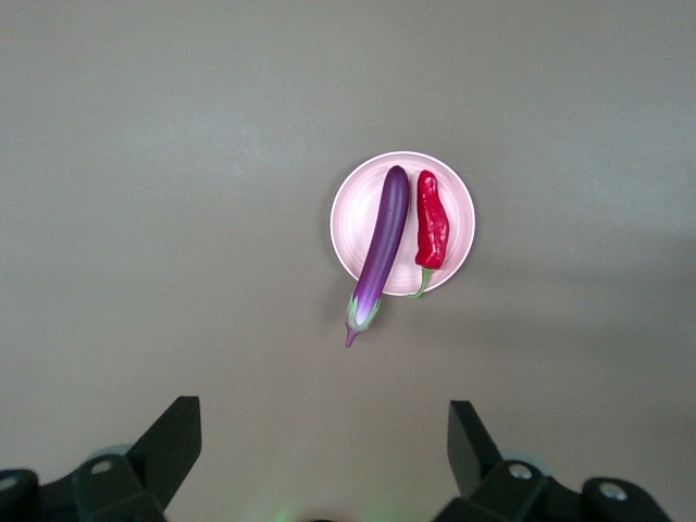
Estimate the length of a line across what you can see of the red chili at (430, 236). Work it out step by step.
Real size ≈ 14.4 cm
Opposite edges: (427, 283), (435, 178)
Size in the image = √((435 - 427)² + (283 - 178)²) = 105 px
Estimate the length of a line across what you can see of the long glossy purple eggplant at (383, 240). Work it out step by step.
Real size ≈ 23.5 cm
Opposite edges: (355, 338), (404, 170)
Size in the image = √((404 - 355)² + (338 - 170)²) = 175 px
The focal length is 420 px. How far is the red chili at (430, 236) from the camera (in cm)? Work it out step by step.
Distance = focal length · real size / size in the image = 420 · 14.4 / 105 = 57.6 cm
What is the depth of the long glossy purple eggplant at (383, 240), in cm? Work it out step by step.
Distance = focal length · real size / size in the image = 420 · 23.5 / 175 = 56.4 cm
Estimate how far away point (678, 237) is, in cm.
58.2
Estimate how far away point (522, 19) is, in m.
0.553
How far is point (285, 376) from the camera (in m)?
0.652
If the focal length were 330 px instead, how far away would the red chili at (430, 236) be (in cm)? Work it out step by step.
Distance = focal length · real size / size in the image = 330 · 14.4 / 105 = 45.3 cm
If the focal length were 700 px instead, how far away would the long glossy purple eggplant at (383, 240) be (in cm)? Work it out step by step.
Distance = focal length · real size / size in the image = 700 · 23.5 / 175 = 94.0 cm
